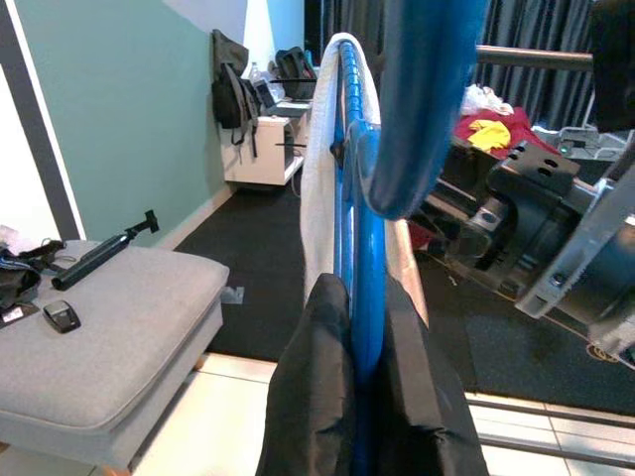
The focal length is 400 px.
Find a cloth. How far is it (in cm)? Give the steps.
Position in the image: (490, 136)
Opposite edges: (471, 134), (510, 138)
Apparent size = √((510 − 471)² + (138 − 134)²) = 39 px
Real size ≈ 15.4 cm
Depth = focal length × real size ÷ apparent size = 400 × 15.4 ÷ 39 = 157.9 cm
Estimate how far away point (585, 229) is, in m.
0.149
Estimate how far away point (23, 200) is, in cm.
103.2
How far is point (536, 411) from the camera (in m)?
1.088
